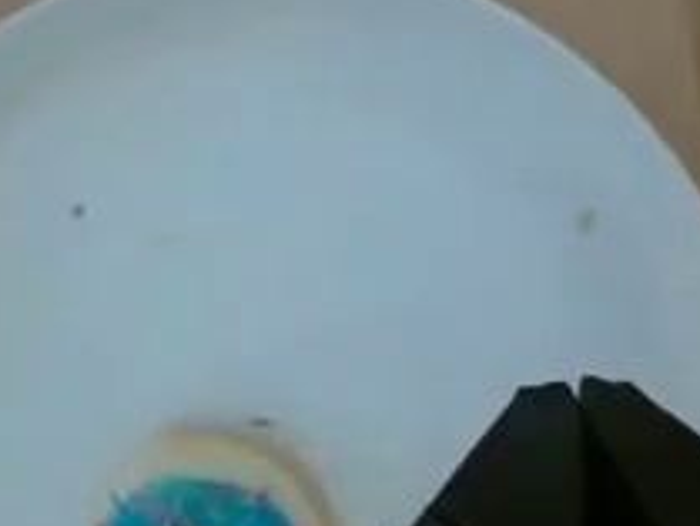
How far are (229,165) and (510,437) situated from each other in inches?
5.64

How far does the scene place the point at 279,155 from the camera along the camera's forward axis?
0.727 ft

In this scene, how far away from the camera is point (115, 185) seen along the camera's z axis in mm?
229

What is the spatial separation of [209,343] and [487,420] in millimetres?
59

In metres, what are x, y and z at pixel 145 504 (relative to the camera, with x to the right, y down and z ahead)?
(-0.040, 0.047, 0.222)

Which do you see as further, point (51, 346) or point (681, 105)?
point (51, 346)

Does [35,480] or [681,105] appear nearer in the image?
[681,105]

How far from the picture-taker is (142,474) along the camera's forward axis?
224 mm

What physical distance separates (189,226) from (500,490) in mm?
157

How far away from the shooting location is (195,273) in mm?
228

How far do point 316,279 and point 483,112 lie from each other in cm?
4.8

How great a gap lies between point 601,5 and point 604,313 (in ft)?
0.202

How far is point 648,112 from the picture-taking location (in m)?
0.212

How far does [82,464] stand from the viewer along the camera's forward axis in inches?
9.33

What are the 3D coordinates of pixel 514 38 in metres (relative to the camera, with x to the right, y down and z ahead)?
(0.031, -0.042, 0.199)

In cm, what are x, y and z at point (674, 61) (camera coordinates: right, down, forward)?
(6.5, -4.0, 21.0)

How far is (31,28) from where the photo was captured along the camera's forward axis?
8.65 inches

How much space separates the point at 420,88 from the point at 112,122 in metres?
0.064

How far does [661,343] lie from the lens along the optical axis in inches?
8.09

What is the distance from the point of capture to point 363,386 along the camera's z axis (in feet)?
0.731
